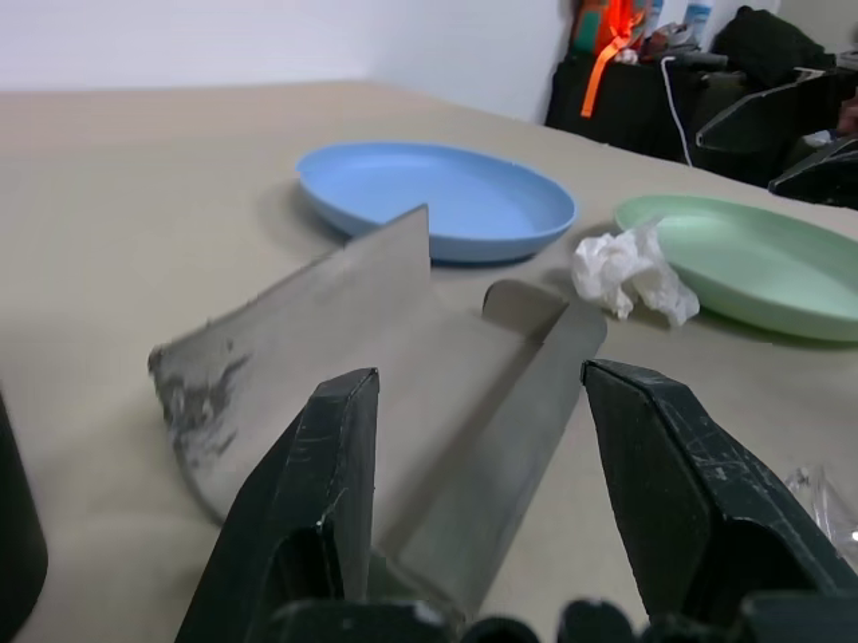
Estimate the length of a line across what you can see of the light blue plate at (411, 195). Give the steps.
Actual size ≈ 17.7 cm
Edge pixels: (298, 169), (564, 231)
Size in pixels = √((564 - 298)² + (231 - 169)²) = 273 px
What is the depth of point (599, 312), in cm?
25.2
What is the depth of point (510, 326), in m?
0.26
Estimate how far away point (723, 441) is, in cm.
7.0
